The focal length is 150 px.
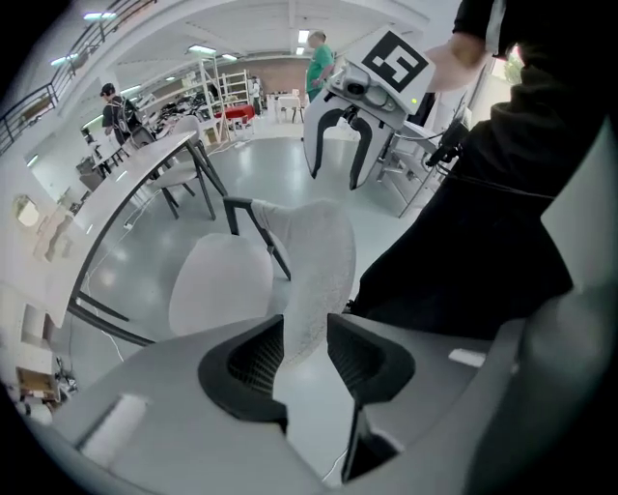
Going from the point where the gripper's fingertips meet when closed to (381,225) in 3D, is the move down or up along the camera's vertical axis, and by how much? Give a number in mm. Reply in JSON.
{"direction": "up", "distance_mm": 224}

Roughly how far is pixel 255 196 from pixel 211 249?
0.992m

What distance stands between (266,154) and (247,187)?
83.9cm

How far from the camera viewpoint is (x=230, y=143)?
7.223 feet

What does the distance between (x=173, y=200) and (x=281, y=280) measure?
1.365 meters

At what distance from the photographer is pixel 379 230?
4.027 ft

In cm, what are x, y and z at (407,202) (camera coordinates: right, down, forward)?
(99.8, -40.1, 120.1)

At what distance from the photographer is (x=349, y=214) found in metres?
1.339

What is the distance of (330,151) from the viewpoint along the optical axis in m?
2.066

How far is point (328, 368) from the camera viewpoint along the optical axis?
72.3 cm

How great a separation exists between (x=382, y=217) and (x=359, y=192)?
1.293ft

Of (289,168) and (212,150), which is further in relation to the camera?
(212,150)

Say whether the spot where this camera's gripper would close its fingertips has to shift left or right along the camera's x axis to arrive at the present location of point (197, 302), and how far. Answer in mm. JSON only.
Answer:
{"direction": "left", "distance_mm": 383}

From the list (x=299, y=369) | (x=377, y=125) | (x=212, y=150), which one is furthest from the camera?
(x=212, y=150)

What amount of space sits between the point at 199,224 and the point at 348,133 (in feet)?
12.813

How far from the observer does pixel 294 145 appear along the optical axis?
6.969 ft

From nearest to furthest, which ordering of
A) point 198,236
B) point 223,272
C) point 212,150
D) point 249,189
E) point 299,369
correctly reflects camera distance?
point 223,272 < point 299,369 < point 198,236 < point 249,189 < point 212,150

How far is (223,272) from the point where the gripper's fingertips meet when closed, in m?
0.497

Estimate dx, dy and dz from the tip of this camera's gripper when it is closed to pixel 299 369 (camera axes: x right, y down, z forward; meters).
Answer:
(-0.033, 0.713, 0.605)

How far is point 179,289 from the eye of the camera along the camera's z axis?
0.427 m

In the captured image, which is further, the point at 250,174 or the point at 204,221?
the point at 250,174

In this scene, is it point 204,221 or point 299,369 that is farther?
point 204,221

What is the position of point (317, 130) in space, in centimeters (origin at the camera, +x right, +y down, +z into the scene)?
(1.7, -14.3, 15.4)

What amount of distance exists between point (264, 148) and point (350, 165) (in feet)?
4.506

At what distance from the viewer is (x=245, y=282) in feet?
1.595

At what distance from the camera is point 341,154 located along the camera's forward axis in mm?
2032

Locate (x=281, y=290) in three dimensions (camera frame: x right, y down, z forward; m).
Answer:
(-0.154, 0.320, 0.957)
